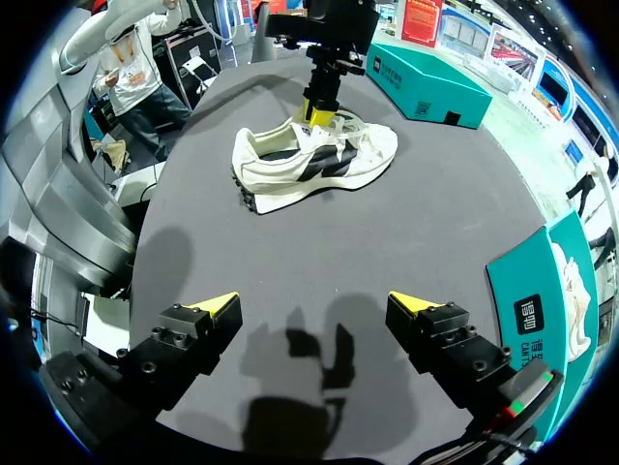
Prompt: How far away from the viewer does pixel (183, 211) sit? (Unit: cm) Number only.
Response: 31.7

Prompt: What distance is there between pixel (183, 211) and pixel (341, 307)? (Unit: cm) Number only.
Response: 30.8

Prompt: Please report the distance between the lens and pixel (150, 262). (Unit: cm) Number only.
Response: 26.7

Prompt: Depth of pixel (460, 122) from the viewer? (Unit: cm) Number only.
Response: 44.1

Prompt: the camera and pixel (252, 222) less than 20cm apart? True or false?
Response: False.

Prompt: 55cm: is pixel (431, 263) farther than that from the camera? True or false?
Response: False.

